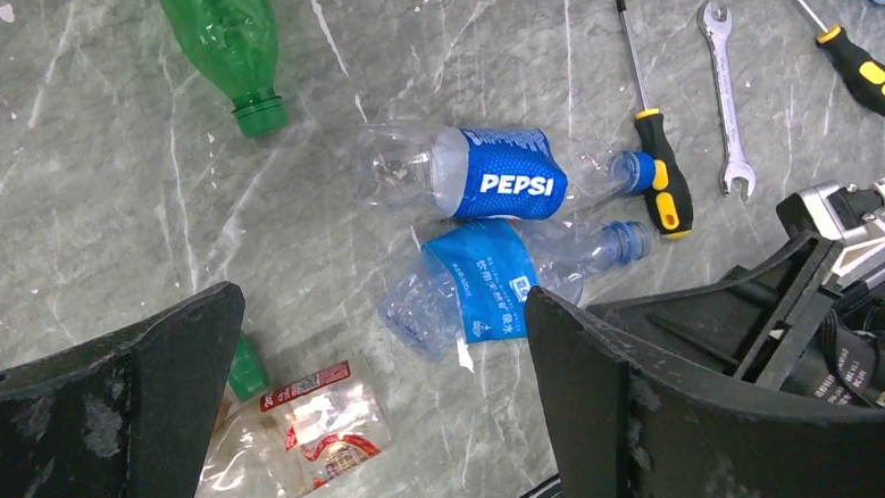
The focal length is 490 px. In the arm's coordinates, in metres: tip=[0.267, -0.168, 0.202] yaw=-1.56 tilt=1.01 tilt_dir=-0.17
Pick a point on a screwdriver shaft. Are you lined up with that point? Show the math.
Screwdriver shaft: pixel (621, 5)
Going straight down, the gripper lands at: (317, 287)
Error right in the picture ≈ 0.239 m
Error up in the picture ≈ 0.230 m
Picture right, in the arm's axes = (cos(yaw), sin(yaw)) = (cos(-1.56), sin(-1.56)) = (0.011, -1.000)
Picture up, in the arm's axes = (-sin(yaw), cos(yaw)) = (1.000, 0.011)
Move = error right × picture right + error up × picture up = 0.239 × (0.011, -1.000) + 0.230 × (1.000, 0.011) = (0.233, -0.236) m
Target = tip + move = (0.267, -0.168) + (0.233, -0.236) = (0.500, -0.404) m
Distance to move = √(0.233² + (-0.236)²) = 0.332 m
Lined up (within 0.02 m)? 0.332 ≥ 0.02, so no
